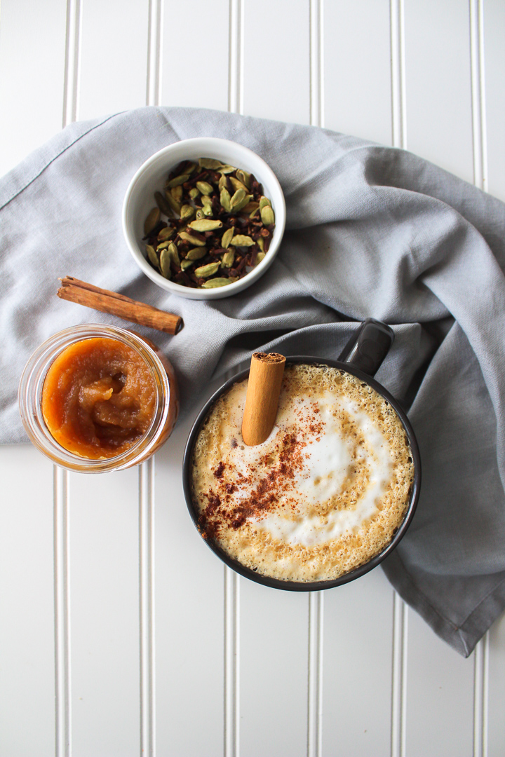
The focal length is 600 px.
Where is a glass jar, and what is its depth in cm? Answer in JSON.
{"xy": [142, 443], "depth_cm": 29.9}
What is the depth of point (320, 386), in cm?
29.3
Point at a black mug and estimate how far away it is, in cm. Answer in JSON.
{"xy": [364, 370], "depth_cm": 28.8}
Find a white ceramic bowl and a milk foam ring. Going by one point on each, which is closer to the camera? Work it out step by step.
White ceramic bowl: pixel (158, 181), depth ≈ 33.1 cm
Milk foam ring: pixel (304, 476), depth ≈ 28.6 cm
Compare the depths: 28.6 < 33.1
Closer to the camera: milk foam ring
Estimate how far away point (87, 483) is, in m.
0.345
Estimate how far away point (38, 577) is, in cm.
34.6
